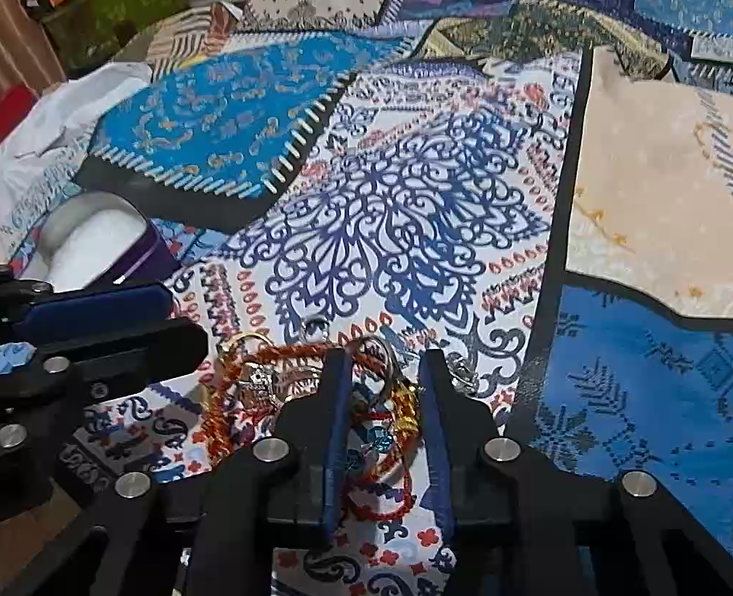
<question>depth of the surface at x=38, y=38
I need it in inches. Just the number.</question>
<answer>47.0</answer>
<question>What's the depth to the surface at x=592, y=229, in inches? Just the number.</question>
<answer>6.4</answer>
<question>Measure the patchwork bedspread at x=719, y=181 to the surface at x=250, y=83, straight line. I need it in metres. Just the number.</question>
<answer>0.342</answer>
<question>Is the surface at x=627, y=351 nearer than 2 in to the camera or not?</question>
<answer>No</answer>
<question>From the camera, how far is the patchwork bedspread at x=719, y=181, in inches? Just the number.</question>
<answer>7.1</answer>
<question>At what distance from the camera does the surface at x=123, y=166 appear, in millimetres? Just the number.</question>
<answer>293</answer>
